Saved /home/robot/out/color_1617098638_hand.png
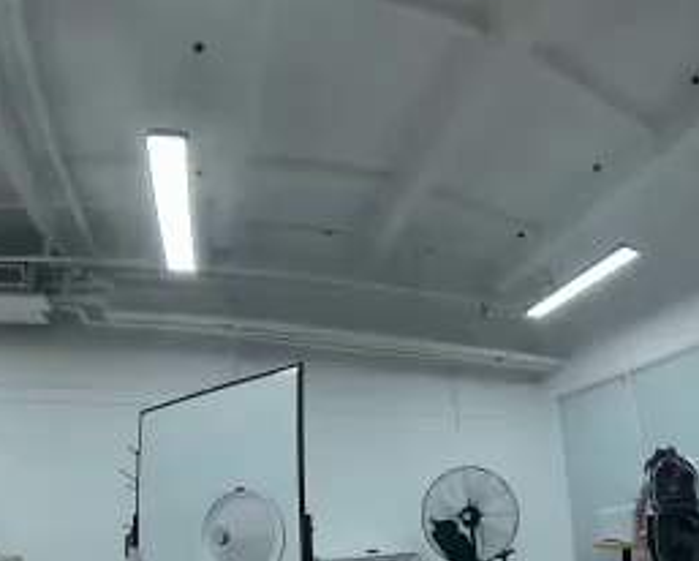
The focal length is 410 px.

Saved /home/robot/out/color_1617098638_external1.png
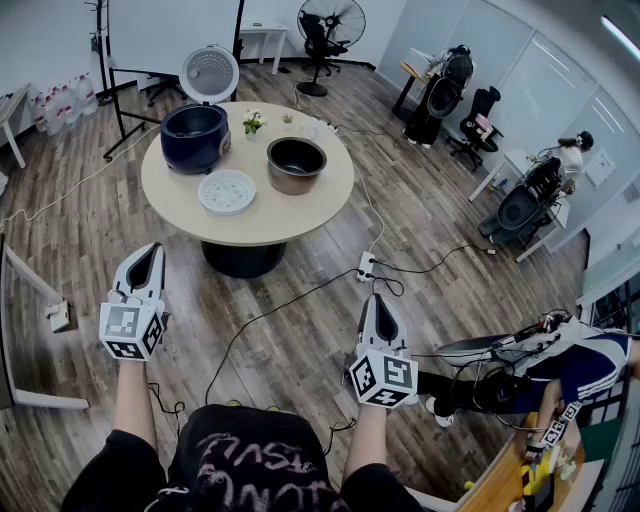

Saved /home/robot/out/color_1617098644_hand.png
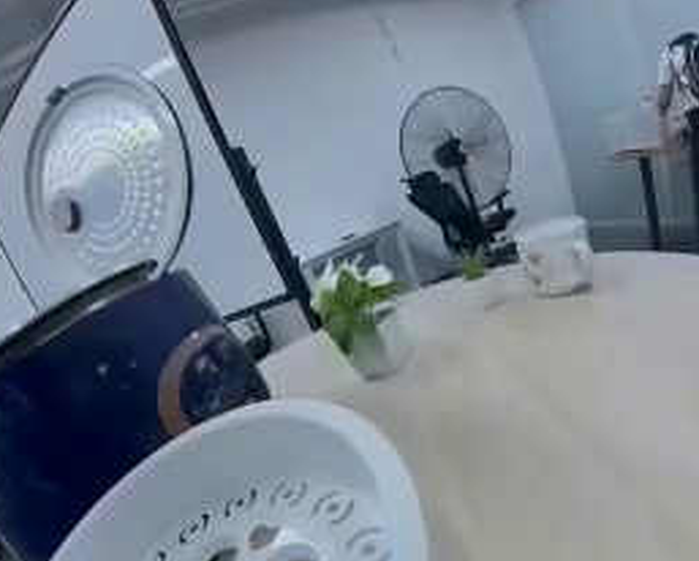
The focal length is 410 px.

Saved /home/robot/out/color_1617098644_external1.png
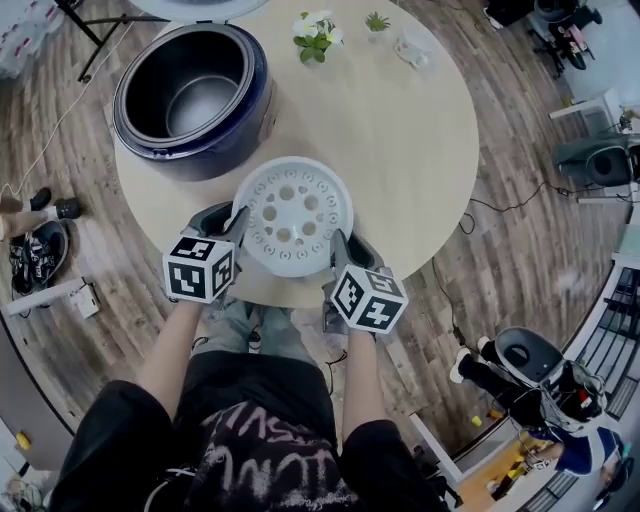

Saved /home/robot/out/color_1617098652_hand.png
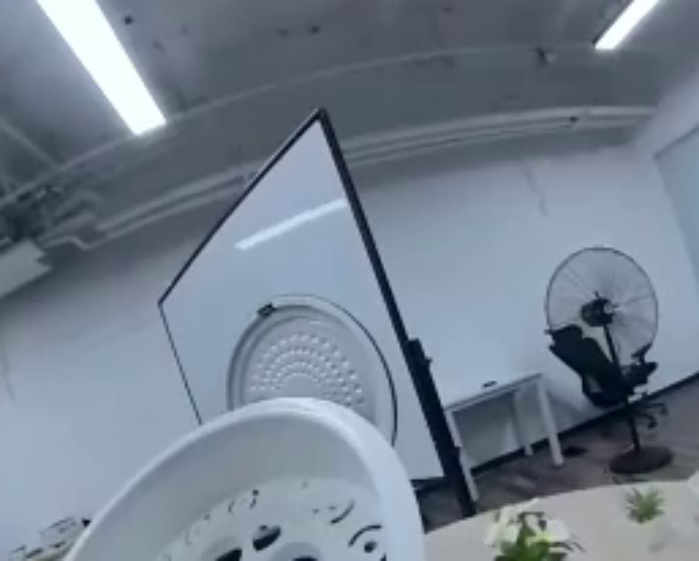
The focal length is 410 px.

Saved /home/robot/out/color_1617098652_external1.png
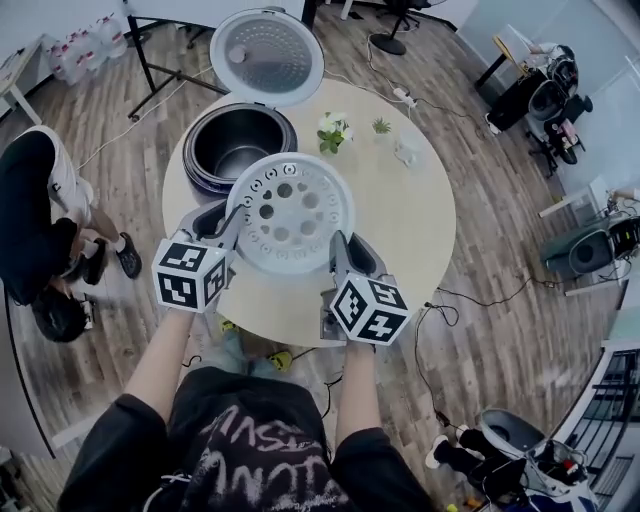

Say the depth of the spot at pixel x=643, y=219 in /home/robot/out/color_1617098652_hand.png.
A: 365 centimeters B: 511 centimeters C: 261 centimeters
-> A: 365 centimeters
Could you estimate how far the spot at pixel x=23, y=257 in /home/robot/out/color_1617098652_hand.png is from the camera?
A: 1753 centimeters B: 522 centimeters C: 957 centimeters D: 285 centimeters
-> D: 285 centimeters
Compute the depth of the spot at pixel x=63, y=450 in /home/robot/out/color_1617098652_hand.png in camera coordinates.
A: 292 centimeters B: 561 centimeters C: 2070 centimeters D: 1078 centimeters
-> A: 292 centimeters
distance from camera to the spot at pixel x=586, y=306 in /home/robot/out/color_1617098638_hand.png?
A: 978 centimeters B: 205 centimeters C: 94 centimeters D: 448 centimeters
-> D: 448 centimeters
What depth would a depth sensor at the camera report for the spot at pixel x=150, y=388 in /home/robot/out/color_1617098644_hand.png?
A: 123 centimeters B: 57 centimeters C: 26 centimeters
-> C: 26 centimeters
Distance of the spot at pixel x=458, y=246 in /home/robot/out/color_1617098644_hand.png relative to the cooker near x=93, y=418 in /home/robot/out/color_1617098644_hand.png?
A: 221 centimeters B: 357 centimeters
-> B: 357 centimeters
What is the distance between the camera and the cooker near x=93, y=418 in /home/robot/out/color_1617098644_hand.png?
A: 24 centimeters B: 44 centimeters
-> A: 24 centimeters
